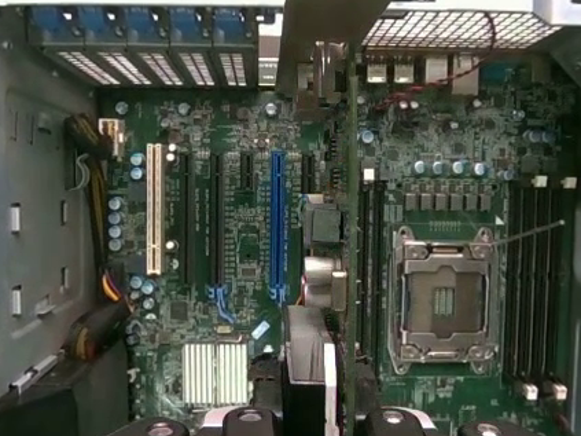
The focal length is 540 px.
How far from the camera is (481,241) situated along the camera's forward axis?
0.373 metres

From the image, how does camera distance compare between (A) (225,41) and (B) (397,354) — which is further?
(B) (397,354)

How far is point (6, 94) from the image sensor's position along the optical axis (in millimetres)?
233

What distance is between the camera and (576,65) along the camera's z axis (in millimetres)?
308

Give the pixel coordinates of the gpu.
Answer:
(315,293)

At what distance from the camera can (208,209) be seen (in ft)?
1.191

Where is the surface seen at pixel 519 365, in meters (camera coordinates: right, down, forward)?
(0.158, 0.102, 0.375)

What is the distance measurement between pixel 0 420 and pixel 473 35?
0.303 metres

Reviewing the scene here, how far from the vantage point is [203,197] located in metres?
0.363

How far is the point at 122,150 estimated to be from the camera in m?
0.357

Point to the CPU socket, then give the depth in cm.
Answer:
(444, 293), 37.2 cm

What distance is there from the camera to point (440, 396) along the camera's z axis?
37.7 cm

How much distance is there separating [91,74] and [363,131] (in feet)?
0.570

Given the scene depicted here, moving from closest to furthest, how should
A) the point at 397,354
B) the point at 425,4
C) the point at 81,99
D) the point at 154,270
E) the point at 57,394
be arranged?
the point at 425,4
the point at 57,394
the point at 81,99
the point at 154,270
the point at 397,354

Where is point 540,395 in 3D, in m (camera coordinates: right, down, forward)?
(0.168, 0.119, 0.365)

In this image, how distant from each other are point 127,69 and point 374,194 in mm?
175

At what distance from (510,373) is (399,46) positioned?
0.234 metres

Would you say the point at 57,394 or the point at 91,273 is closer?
the point at 57,394

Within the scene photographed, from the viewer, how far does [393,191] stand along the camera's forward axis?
36.9 cm
